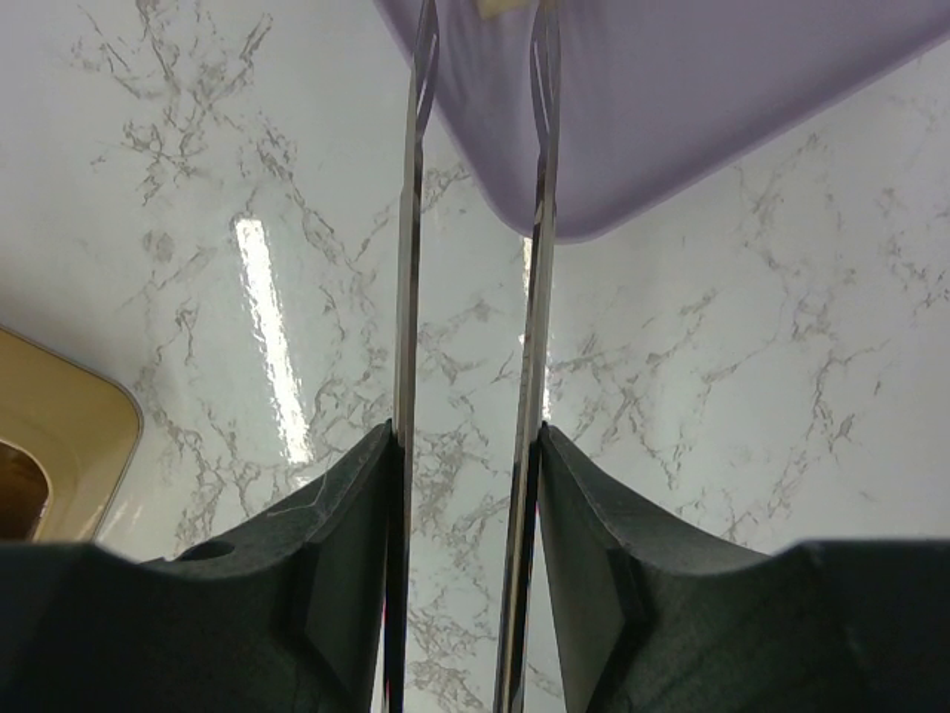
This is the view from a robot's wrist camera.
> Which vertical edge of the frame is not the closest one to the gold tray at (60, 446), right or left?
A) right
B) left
A
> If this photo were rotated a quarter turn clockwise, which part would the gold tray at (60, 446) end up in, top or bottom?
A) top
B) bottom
A
